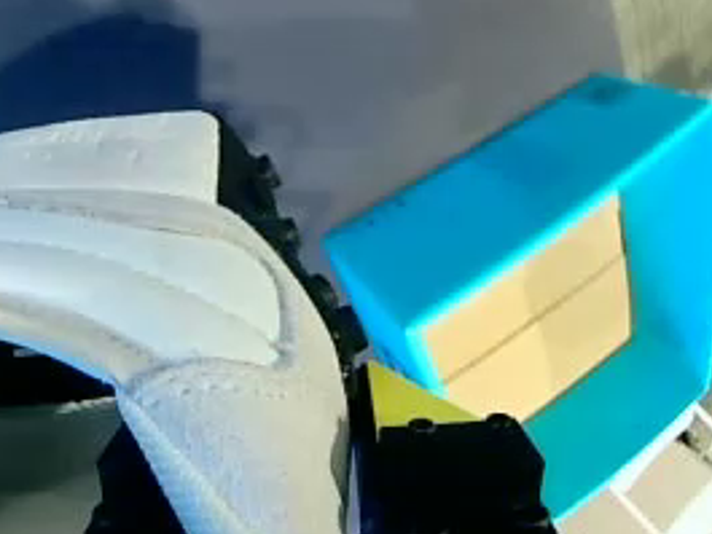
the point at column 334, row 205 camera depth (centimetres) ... 42.3
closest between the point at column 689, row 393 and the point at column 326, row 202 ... point at column 326, row 202
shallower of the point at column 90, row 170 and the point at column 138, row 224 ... point at column 138, row 224
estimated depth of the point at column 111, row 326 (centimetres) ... 7.1
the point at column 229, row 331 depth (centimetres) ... 7.7
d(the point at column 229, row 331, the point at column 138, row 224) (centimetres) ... 2.8
